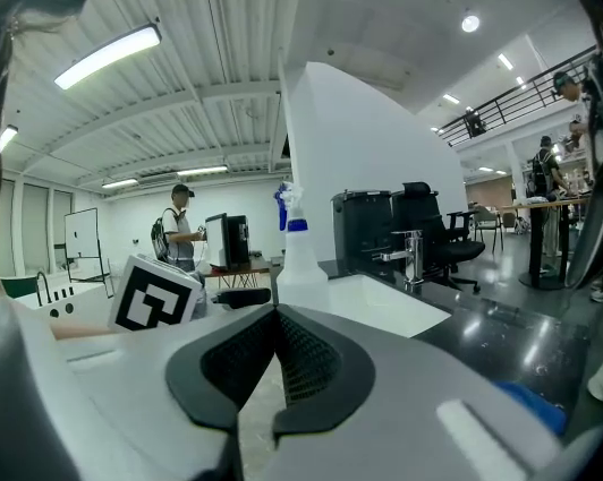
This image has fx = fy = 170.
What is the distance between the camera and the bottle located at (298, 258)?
approx. 25cm
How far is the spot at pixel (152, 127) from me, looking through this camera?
approx. 173cm
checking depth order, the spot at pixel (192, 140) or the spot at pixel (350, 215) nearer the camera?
the spot at pixel (350, 215)
